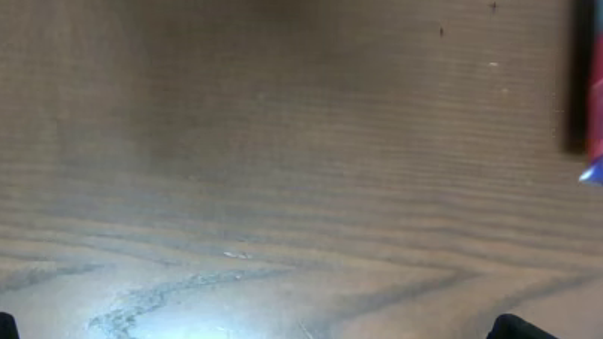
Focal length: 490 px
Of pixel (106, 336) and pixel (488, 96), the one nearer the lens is pixel (106, 336).
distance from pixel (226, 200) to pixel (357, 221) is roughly seventy-nine millimetres
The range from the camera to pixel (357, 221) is two hundred ninety-two millimetres.
